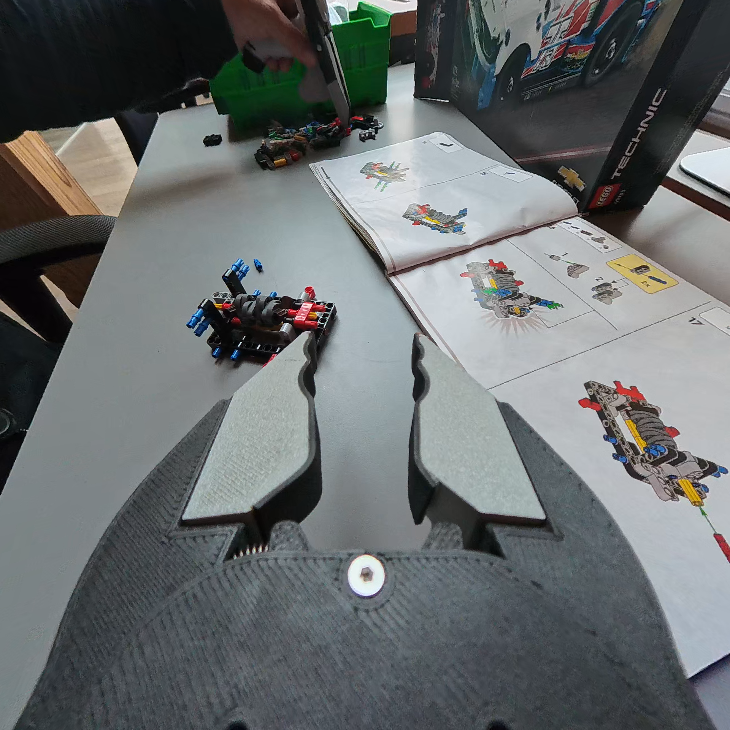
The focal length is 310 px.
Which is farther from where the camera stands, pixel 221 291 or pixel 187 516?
pixel 221 291

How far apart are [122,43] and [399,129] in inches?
13.44

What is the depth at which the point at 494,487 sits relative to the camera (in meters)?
0.068

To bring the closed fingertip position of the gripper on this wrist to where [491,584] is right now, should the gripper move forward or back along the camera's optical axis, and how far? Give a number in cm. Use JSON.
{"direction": "back", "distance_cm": 10.4}

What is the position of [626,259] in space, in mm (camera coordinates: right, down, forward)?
(208, -84, 244)

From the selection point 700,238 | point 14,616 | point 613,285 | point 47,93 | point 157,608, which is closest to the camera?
point 157,608

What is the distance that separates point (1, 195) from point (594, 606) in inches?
47.14

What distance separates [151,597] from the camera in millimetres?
50

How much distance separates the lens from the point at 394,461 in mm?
174

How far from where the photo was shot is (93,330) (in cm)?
26.4

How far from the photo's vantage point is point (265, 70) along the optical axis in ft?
1.529

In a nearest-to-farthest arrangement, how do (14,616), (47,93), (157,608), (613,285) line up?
1. (157,608)
2. (14,616)
3. (613,285)
4. (47,93)

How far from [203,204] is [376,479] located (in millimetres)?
397

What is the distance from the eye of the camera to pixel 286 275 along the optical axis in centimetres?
28.2

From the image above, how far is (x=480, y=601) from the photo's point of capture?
47mm

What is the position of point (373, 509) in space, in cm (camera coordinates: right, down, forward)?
(0.4, 7.6, 16.0)

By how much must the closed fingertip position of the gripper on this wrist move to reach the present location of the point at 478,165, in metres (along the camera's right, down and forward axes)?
(0.134, -0.222, 0.210)

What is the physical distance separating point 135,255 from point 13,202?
0.777 meters

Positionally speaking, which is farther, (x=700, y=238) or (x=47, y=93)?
(x=47, y=93)

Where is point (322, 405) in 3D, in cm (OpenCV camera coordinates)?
(-2.7, 2.6, 19.9)

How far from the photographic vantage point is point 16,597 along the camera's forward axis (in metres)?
0.152

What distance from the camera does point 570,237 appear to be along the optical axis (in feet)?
0.879

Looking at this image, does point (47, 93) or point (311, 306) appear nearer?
point (311, 306)

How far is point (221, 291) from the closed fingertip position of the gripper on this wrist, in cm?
18.8

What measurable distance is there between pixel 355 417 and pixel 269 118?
1.889ft

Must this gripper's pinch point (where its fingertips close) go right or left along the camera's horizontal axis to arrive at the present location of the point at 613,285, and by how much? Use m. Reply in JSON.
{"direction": "right", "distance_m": 0.186}

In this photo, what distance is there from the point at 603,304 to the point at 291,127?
0.527 m
